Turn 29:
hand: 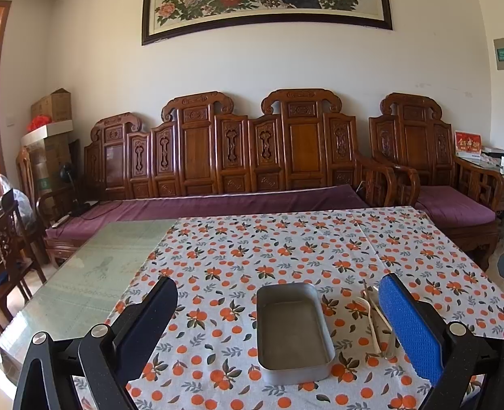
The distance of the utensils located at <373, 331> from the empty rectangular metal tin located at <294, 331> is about 15.3 centimeters.
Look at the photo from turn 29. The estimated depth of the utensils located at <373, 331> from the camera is 38.9 centimeters.
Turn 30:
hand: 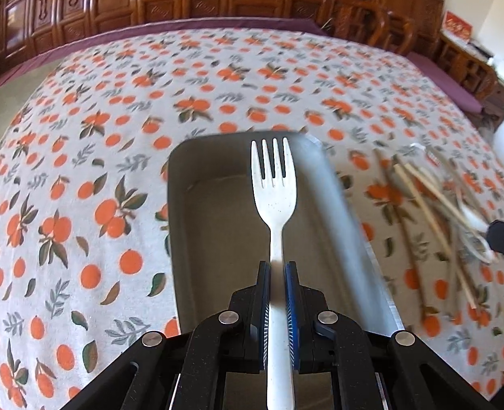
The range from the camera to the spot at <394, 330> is 11.9 centimeters.
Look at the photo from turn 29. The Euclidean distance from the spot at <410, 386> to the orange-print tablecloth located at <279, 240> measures 57.2 centimeters.
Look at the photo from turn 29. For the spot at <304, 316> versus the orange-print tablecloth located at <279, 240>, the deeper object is the orange-print tablecloth located at <279, 240>.
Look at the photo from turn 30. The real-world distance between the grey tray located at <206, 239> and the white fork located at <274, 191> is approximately 7.8 centimeters.
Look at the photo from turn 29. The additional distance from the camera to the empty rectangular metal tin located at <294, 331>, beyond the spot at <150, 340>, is 34.9 centimeters.
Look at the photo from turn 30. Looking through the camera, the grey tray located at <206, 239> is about 19.7 centimeters away.
